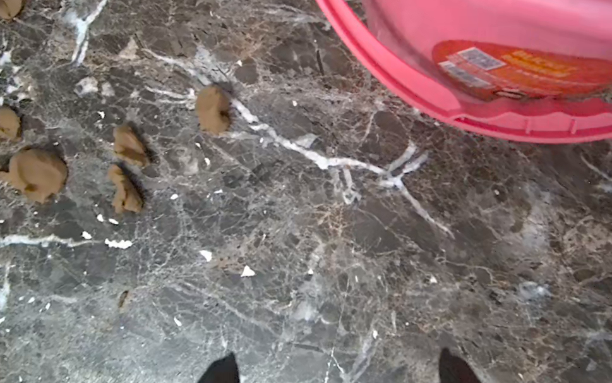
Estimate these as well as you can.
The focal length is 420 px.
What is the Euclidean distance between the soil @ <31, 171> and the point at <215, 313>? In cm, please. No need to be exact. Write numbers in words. fourteen centimetres
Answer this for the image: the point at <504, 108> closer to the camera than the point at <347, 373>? yes
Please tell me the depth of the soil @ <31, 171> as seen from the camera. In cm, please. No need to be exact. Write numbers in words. twenty-eight centimetres
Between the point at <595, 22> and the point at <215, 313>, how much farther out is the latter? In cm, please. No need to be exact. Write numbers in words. nineteen centimetres
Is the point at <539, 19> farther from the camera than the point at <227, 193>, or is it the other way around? the point at <227, 193>
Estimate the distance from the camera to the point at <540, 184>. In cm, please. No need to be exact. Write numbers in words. twenty-five centimetres
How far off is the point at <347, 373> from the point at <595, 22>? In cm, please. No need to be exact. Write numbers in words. twenty-two centimetres
